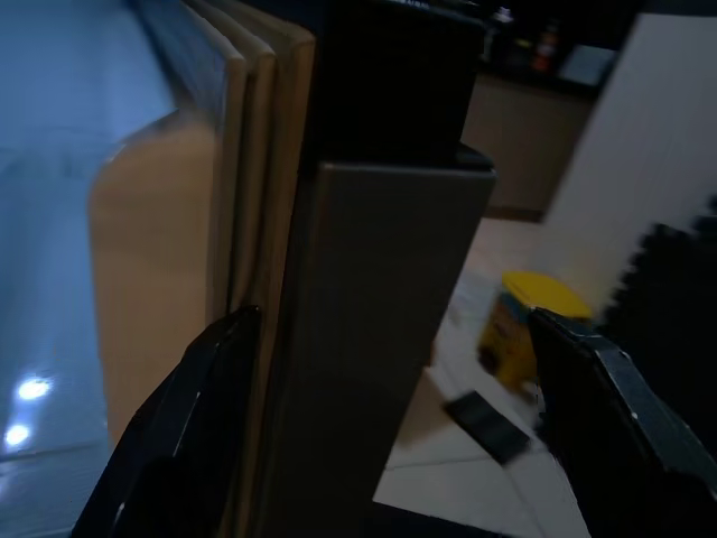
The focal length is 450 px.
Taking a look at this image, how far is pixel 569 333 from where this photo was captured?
0.296 ft

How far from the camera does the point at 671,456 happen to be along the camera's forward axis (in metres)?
0.065

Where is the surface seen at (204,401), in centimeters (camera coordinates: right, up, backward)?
(-2.5, -2.1, -7.3)

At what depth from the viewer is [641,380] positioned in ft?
0.252

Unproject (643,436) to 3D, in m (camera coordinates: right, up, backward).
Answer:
(0.043, -0.025, -0.068)

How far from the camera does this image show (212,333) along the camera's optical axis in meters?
0.085

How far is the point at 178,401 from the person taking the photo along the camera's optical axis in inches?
2.83

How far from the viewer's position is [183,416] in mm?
72

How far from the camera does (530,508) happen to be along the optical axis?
950mm

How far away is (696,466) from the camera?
0.064 metres

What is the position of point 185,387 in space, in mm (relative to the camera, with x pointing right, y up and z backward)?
(-29, -19, -74)

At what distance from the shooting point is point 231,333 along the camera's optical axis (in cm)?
8.3
